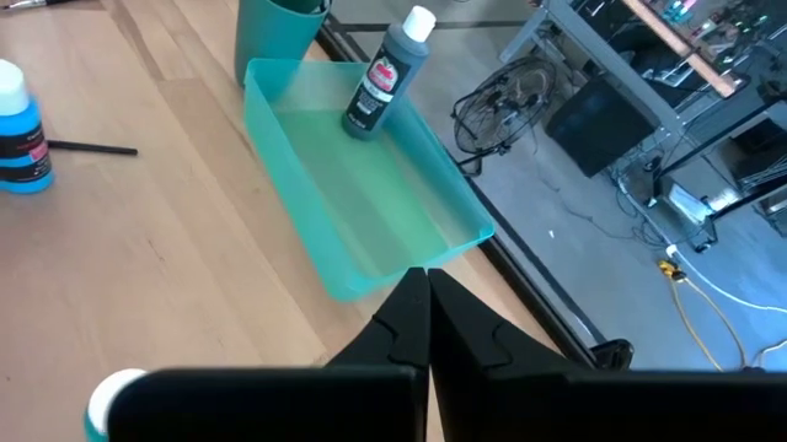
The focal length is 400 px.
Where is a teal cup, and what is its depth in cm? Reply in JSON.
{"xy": [277, 30], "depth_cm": 37.9}
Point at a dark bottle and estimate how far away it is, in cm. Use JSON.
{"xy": [397, 62], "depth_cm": 41.7}
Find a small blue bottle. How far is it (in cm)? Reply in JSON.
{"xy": [26, 163], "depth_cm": 27.0}
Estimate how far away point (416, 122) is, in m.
0.489
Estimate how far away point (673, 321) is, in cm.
217.9
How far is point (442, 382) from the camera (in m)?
0.086
